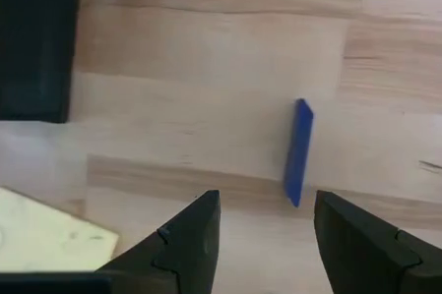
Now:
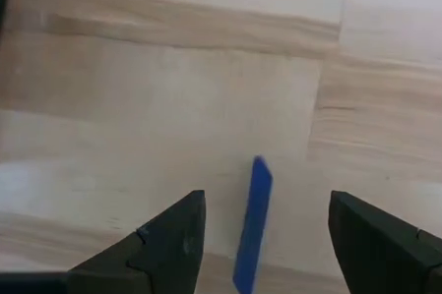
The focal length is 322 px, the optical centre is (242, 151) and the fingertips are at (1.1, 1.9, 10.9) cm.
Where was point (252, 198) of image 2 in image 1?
[296, 131]
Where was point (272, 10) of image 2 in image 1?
out of view
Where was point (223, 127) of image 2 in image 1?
[269, 77]
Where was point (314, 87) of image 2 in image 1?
[342, 41]
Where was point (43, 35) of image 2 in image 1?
[114, 8]
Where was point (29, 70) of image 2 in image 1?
[105, 38]
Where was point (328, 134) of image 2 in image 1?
[354, 79]
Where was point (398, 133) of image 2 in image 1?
[411, 76]
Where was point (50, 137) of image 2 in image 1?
[128, 93]
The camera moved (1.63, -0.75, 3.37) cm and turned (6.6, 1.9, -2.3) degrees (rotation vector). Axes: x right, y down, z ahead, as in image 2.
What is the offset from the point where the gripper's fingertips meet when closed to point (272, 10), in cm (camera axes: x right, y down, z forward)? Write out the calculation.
Match in image 1: out of view, so can't triangulate
Depth ~ 12.6 cm
Right of the camera = (x - centre x) * depth / focal length = (272 - 242) * 12.6 / 322 = 1.2 cm
Down from the camera = (y - centre y) * depth / focal length = (10 - 151) * 12.6 / 322 = -5.5 cm
From the fingertips = (right, down, depth) - fingertips = (1.2, -5.5, 12.6) - (1.1, 1.9, 10.9) = (0.1, -7.4, 1.7) cm
Between the fingers? no
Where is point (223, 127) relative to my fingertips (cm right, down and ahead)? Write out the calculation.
Match in image 1: (269, 77)
Lens distortion: small
With the camera's turn undone = (269, 77) rotated by (-6.6, -1.9, 2.3) degrees = (260, 116)
Disparity in x = 260 - 223 = 37 px
Pixels from centre = 260 - 242 = 18 px
Depth = (focal length * move right - pixels from centre * move ahead) / disparity = (322 * 1.63 - 18 * 3.37) / 37 = (524.86 - 60.66) / 37 = 464.2 / 37 = 12.5 cm
Right of the camera = (x - centre x) * depth / focal length = (223 - 242) * 12.5 / 322 = -0.7 cm
Down from the camera = (y - centre y) * depth / focal length = (127 - 151) * 12.5 / 322 = -0.9 cm
From the fingertips = (right, down, depth) - fingertips = (-0.7, -0.9, 12.5) - (1.1, 1.9, 10.9) = (-1.8, -2.8, 1.6) cm
Between the fingers? no
